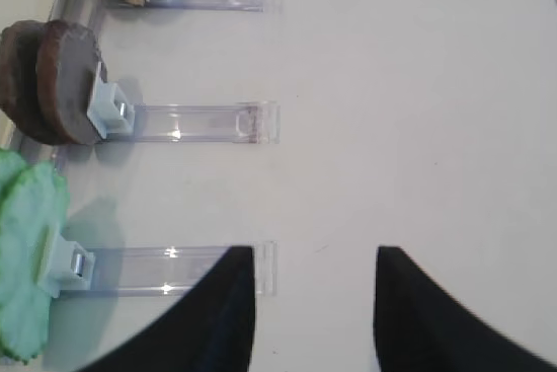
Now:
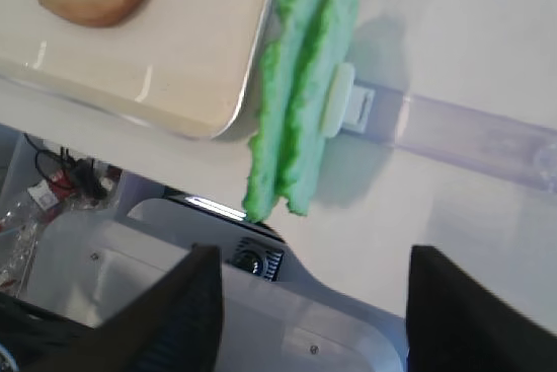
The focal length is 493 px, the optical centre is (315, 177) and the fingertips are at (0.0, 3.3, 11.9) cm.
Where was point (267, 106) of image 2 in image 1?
out of view
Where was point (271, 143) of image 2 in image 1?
out of view
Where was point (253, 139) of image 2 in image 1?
out of view
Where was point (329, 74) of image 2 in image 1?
[38, 230]
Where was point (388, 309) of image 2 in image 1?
out of view
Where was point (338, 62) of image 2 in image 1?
[48, 223]
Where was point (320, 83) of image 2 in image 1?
[22, 224]
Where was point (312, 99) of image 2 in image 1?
[11, 229]
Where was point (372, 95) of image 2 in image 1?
[92, 256]
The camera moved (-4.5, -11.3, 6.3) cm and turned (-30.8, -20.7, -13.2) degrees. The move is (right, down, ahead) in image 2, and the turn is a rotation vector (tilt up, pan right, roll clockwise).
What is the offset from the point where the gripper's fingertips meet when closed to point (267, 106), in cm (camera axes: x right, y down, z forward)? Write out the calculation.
Same point in image 1: out of view, so can't triangulate
Depth ≈ 18.5 cm
Right of the camera = (x - centre x) * depth / focal length = (267 - 315) * 18.5 / 493 = -1.8 cm
Down from the camera = (y - centre y) * depth / focal length = (106 - 177) * 18.5 / 493 = -2.7 cm
From the fingertips = (right, down, depth) - fingertips = (-1.8, -2.7, 18.5) - (0.0, 3.3, 11.9) = (-1.8, -6.0, 6.6) cm
Would closing now pinch that exact spot? no
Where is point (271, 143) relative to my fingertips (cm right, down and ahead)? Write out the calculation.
Same point in image 1: out of view, so can't triangulate
Depth ≈ 19.5 cm
Right of the camera = (x - centre x) * depth / focal length = (271 - 315) * 19.5 / 493 = -1.7 cm
Down from the camera = (y - centre y) * depth / focal length = (143 - 177) * 19.5 / 493 = -1.3 cm
From the fingertips = (right, down, depth) - fingertips = (-1.7, -1.3, 19.5) - (0.0, 3.3, 11.9) = (-1.7, -4.6, 7.6) cm
Would closing now pinch that exact spot? no
